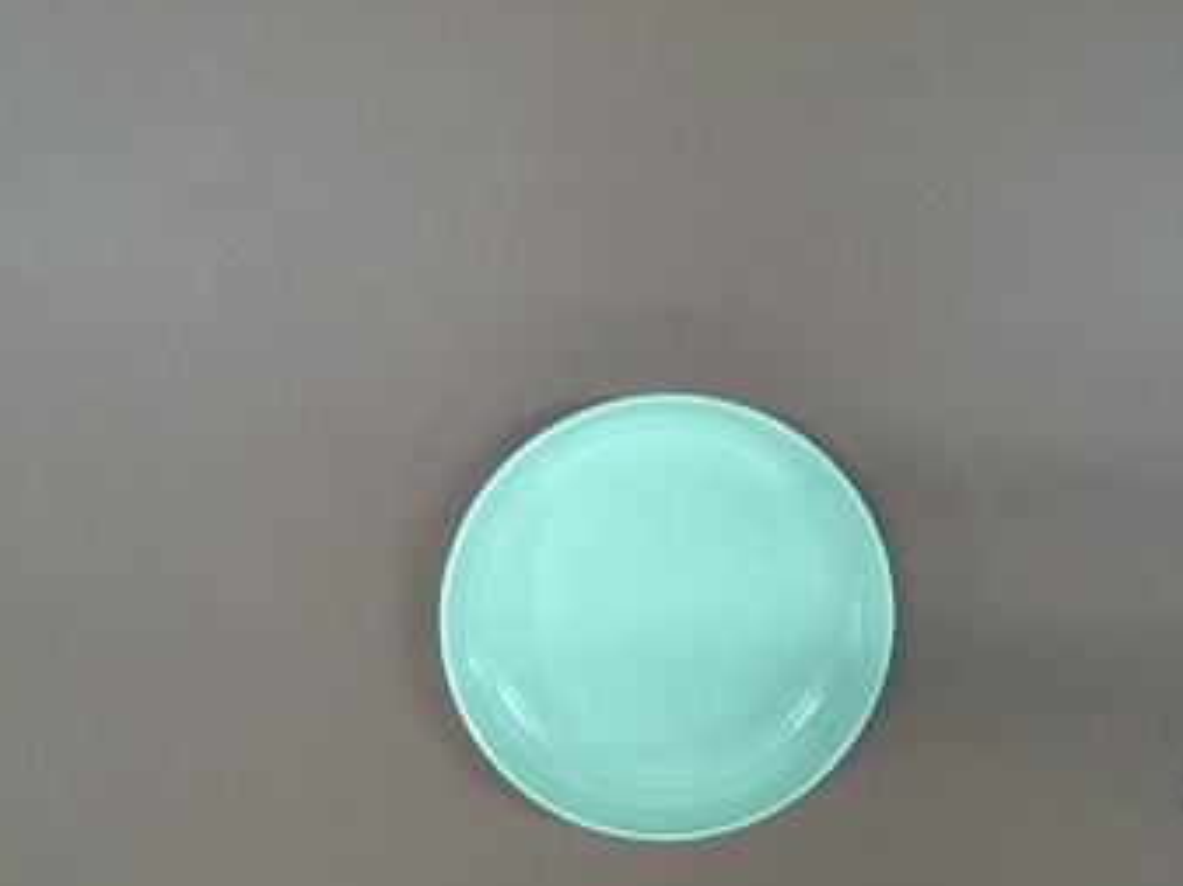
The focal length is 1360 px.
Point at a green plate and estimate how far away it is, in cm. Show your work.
Location: (666, 621)
Edges: (439, 616), (894, 616)
Size in pixels = 894 − 439 = 455 px
Real size ≈ 20.0 cm
Depth = focal length × real size ÷ size in pixels = 1360 × 20.0 ÷ 455 = 59.8 cm
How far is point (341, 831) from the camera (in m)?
0.629
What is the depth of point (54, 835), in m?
0.624
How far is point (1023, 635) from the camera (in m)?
0.630
